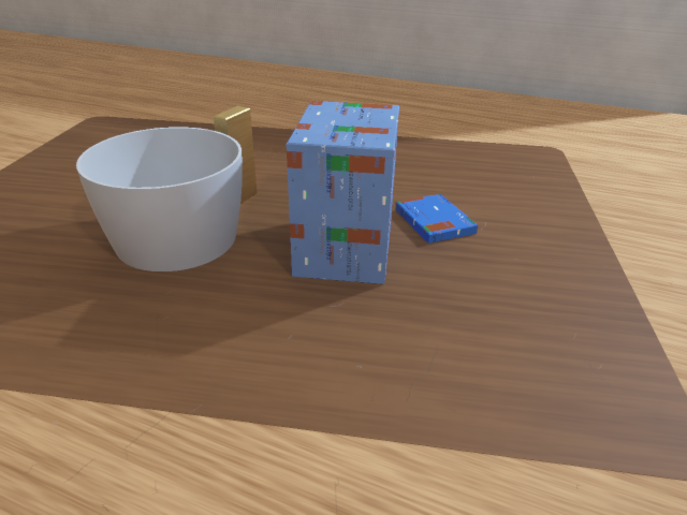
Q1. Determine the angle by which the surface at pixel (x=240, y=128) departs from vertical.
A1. 0 deg

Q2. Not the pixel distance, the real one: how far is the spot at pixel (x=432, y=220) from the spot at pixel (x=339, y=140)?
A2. 13.4 centimeters

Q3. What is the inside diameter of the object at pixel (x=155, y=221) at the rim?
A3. 10.8 centimeters

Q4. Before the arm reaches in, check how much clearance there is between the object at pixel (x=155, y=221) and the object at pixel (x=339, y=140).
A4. 4.4 centimeters

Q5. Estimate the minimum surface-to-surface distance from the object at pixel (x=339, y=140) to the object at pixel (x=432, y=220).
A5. 1.4 centimeters

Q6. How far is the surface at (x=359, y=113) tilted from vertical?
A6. 90 deg

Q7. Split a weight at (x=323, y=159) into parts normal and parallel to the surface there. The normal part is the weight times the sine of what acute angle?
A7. 0 deg

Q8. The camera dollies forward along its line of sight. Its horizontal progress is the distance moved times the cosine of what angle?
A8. 33 deg

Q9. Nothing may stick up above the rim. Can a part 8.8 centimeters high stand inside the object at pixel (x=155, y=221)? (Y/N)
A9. N

